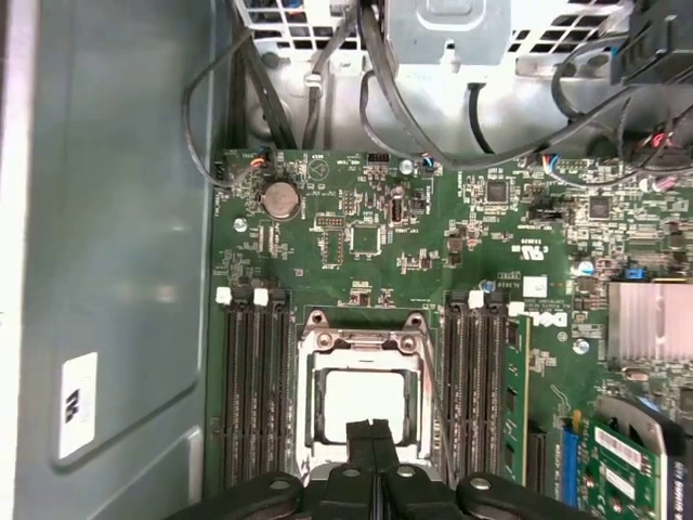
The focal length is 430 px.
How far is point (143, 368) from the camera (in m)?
0.178
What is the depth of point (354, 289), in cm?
24.5
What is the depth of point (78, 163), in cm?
13.4
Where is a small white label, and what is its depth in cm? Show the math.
Position in the image: (78, 384)
Endpoints: (76, 449), (79, 356)
Apparent span = √((79 - 76)² + (449 - 356)²) = 93 px
Real span ≈ 3.0 cm
Distance = focal length × real span / apparent span = 430 × 3.0 / 93 = 13.9 cm
